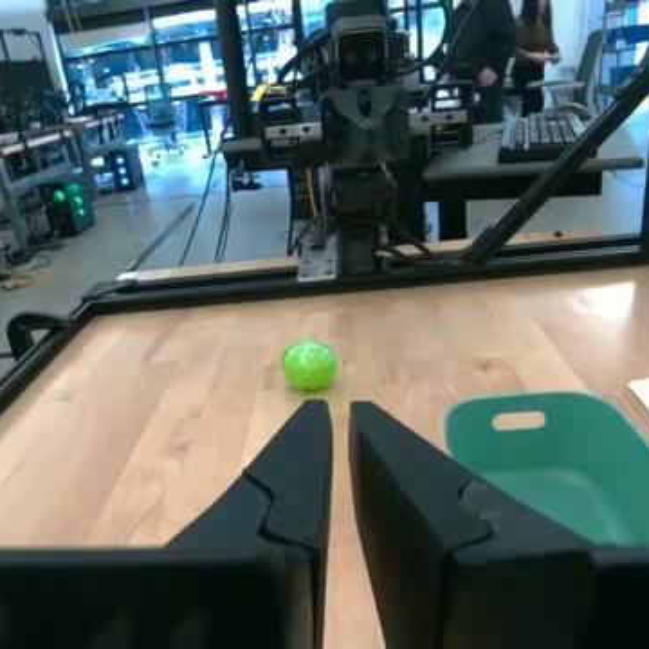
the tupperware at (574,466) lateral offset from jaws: right: 6.8 in
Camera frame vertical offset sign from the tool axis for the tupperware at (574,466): down
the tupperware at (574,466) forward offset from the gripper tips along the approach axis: 9.0 in
